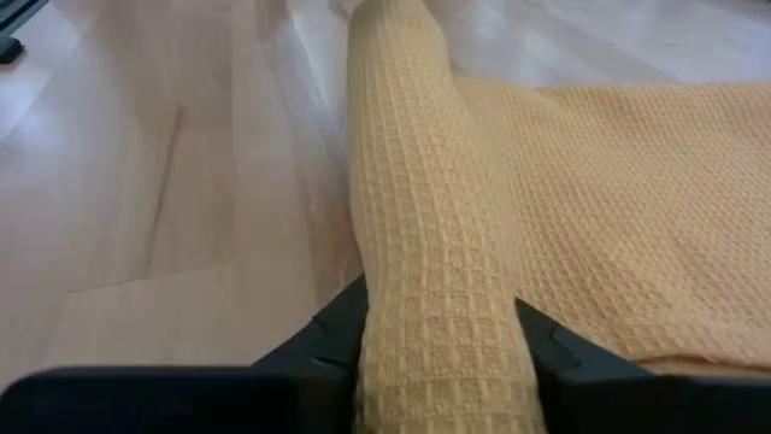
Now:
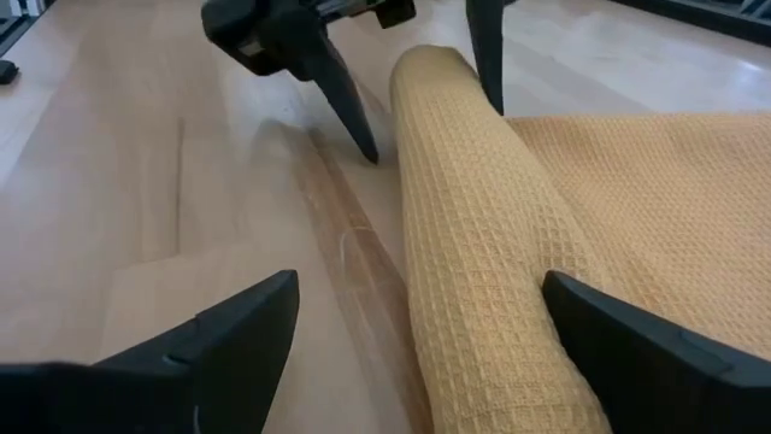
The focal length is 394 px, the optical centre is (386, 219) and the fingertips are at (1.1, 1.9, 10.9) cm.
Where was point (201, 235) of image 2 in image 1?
[180, 253]
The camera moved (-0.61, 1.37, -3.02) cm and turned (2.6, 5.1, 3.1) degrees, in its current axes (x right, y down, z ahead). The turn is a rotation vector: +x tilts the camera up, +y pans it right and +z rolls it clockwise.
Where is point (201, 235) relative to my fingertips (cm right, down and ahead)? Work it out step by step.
Same point in image 1: (180, 253)
Lens distortion: small
Corrected for the turn = (180, 253) rotated by (-2.6, -5.1, -3.1) degrees = (134, 286)
Shift in x = 134 - 201 = -67 px
Pixels from centre = 134 - 386 = -252 px
Depth = (focal length * move right - pixels from centre * move ahead) / shift = (394 * (-0.61) - (-252) * (-3.02)) / (-67) = (-240.34 - 761.04) / (-67) = -1001.38 / (-67) = 14.9 cm
Right of the camera = (x - centre x) * depth / focal length = (201 - 386) * 14.9 / 394 = -7.0 cm
Down from the camera = (y - centre y) * depth / focal length = (235 - 219) * 14.9 / 394 = 0.6 cm
Offset = (right, down, depth) - fingertips = (-7.0, 0.6, 14.9) - (1.1, 1.9, 10.9) = (-8.1, -1.3, 4.0) cm
Between the fingers? no
